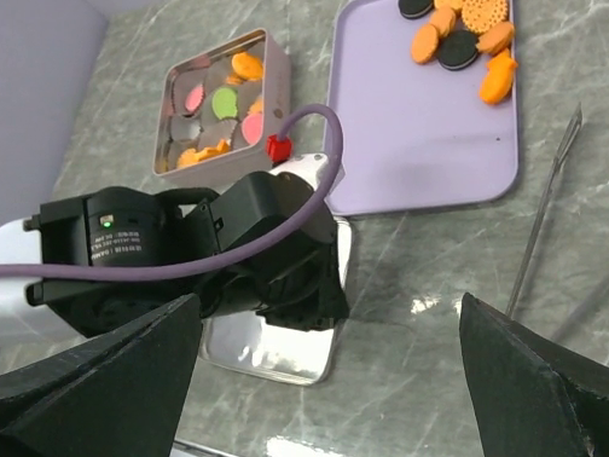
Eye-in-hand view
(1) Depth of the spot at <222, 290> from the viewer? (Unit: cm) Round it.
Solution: 32 cm
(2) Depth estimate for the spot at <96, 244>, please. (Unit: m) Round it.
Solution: 0.27 m
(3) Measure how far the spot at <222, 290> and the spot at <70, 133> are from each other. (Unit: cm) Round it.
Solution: 76 cm
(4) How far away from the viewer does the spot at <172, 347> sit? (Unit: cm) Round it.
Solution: 13 cm
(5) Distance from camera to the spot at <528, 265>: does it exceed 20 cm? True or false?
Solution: True
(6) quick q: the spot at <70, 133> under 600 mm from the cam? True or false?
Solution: False
